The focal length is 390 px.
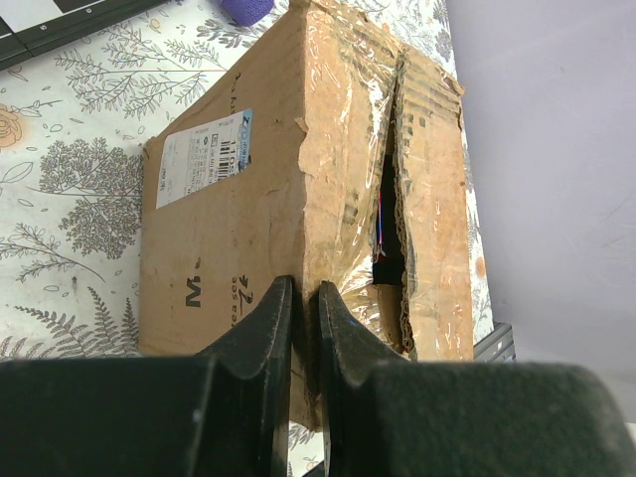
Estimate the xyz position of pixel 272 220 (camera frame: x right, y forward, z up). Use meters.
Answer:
(-0.014, 0.147, 0.008)

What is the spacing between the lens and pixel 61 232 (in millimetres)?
268

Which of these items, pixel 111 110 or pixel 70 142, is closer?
pixel 70 142

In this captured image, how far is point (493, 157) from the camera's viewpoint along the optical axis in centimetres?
72.7

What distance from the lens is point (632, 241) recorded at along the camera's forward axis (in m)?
0.601

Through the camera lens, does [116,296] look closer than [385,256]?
No

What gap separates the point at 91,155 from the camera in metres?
0.285

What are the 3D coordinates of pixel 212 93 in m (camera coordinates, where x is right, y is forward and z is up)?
(-0.051, 0.203, 0.077)

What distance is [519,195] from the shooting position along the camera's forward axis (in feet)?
2.319

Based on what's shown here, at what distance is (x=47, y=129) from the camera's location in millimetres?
267

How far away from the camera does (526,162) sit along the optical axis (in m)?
0.689

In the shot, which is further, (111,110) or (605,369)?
(605,369)

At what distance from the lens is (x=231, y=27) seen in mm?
378

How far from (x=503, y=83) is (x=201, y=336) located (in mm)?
724

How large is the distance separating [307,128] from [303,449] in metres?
0.364

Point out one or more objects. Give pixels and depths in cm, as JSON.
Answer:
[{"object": "express box", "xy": [229, 210], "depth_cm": 17.6}]

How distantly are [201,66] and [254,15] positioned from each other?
0.242 feet

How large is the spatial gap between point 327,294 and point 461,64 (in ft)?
2.522
